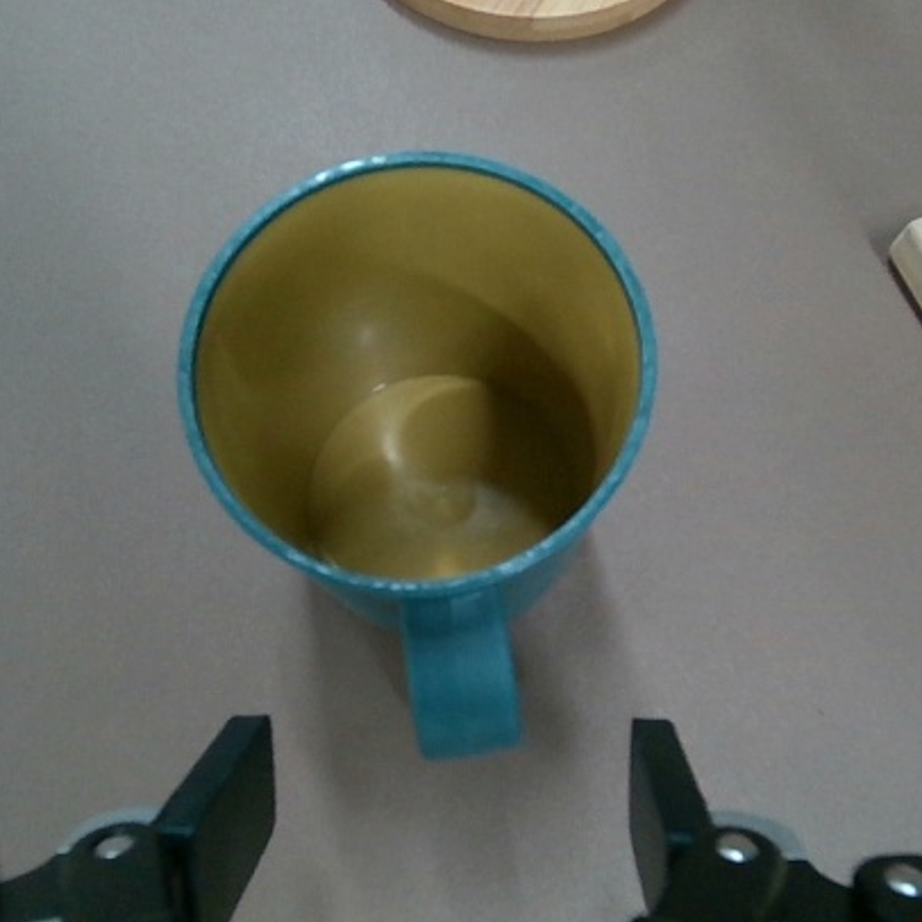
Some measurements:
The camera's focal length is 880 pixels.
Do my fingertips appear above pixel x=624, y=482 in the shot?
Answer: no
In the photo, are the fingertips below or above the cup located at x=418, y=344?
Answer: below
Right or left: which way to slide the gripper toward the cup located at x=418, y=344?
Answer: left
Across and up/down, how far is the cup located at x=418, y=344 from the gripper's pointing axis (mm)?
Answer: 12 millimeters to the left and 86 millimeters up
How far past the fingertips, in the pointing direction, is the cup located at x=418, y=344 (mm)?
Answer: 74 millimeters
